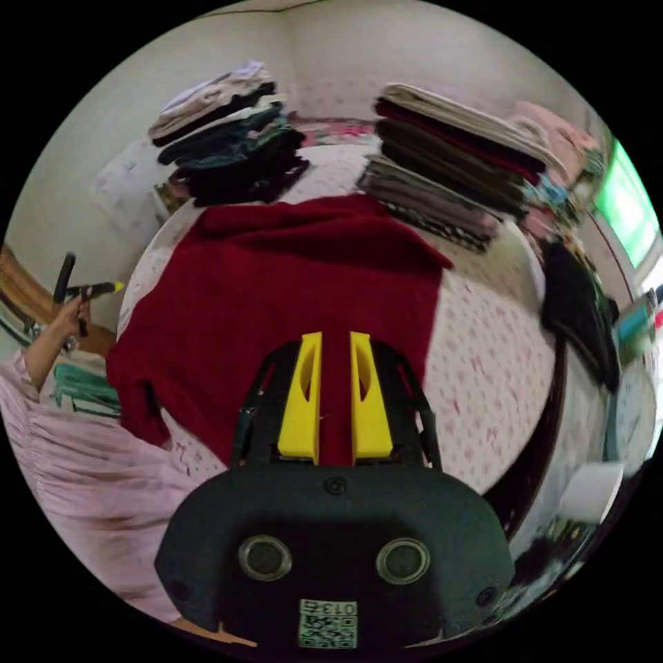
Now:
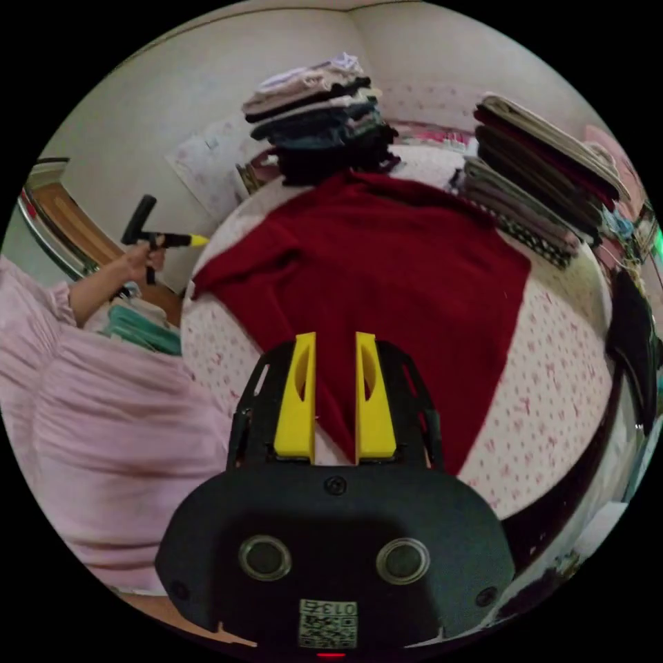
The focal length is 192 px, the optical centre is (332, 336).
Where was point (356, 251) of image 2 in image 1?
[262, 276]
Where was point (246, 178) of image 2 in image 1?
[165, 197]
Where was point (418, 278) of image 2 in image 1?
[324, 297]
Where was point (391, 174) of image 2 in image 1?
[297, 182]
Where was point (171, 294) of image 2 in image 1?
[107, 334]
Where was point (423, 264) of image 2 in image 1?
[328, 280]
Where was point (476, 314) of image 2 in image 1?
[388, 325]
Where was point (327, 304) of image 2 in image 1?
[238, 341]
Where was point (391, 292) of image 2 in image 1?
[297, 318]
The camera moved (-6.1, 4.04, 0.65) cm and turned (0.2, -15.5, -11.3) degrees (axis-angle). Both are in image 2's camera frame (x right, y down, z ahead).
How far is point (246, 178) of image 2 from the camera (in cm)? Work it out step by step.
Match in image 1: (165, 197)
Lens distortion: too large to triangulate
Depth ~ 119.7 cm
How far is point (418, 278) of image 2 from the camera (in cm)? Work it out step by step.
Match in image 1: (324, 297)
Lens distortion: too large to triangulate
Depth ~ 29.1 cm
